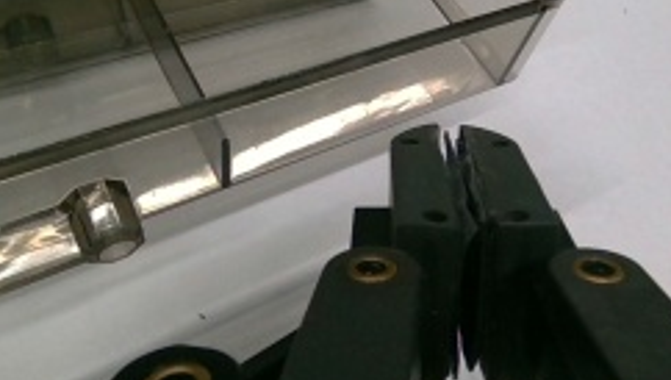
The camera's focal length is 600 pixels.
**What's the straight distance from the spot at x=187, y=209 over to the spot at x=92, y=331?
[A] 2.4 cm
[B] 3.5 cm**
B

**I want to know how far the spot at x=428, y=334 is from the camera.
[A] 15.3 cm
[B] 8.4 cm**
B

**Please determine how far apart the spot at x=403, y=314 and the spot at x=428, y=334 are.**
1.9 cm

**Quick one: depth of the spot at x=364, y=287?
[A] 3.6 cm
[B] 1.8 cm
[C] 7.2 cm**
C

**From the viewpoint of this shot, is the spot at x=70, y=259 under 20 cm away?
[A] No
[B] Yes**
B

